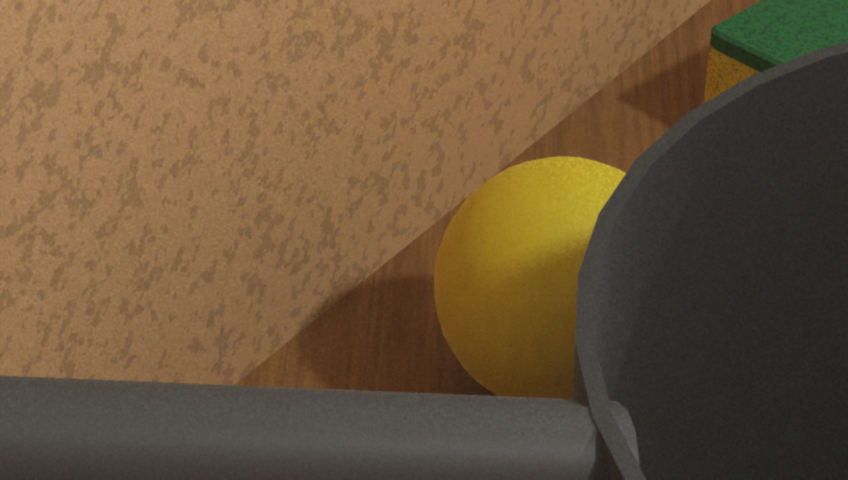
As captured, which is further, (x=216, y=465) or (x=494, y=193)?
(x=494, y=193)

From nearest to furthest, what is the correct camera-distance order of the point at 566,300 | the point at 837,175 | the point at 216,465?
the point at 216,465 < the point at 837,175 < the point at 566,300

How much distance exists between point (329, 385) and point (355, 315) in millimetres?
26

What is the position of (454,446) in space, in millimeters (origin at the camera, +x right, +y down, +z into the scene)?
(4, 30, 329)

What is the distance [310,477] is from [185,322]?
0.579ft

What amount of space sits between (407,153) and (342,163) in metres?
0.028

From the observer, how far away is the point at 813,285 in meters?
0.452

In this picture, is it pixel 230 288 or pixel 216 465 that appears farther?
pixel 230 288

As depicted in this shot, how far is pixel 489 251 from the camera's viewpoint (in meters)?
0.485

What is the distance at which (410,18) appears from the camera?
0.527m

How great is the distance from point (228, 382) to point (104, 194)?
0.079 metres

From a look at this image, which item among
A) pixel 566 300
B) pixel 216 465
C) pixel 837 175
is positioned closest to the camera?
pixel 216 465

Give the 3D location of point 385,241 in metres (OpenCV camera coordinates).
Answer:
(-0.009, 0.000, 0.555)

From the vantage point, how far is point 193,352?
50.2cm

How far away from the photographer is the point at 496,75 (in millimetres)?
572

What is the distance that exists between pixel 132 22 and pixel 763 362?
0.462ft

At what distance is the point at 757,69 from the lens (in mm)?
586

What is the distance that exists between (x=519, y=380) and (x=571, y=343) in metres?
0.016

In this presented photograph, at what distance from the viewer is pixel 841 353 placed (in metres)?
0.467

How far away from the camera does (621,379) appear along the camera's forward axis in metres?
0.408

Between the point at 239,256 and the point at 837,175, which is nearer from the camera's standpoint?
the point at 837,175

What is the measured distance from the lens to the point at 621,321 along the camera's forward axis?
1.306 ft

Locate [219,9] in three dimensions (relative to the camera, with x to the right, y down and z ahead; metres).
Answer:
(-0.041, -0.047, 0.463)
